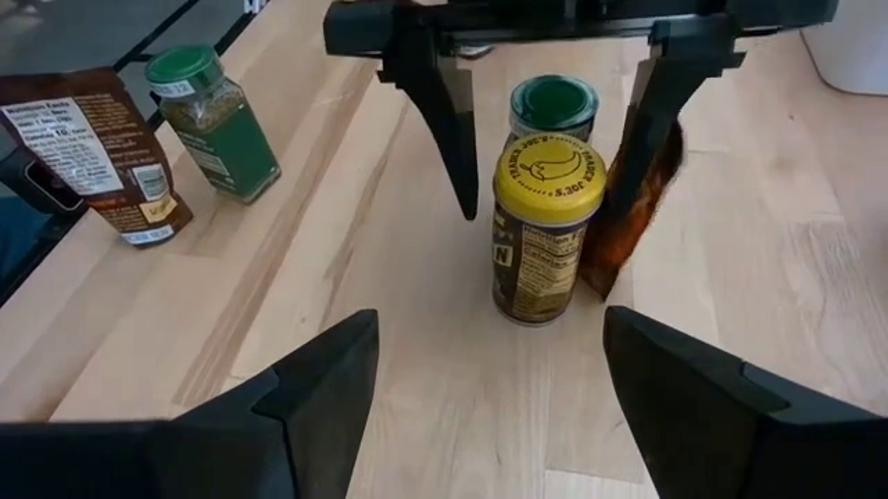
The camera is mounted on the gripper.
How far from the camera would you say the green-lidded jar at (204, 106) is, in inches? 11.2 in
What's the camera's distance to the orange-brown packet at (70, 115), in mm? 267 mm
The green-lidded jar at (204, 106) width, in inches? 2.0 in
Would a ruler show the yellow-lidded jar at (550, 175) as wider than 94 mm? No
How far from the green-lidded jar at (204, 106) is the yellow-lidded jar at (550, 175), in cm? 22.7 cm
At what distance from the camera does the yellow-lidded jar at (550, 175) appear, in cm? 19.3 cm
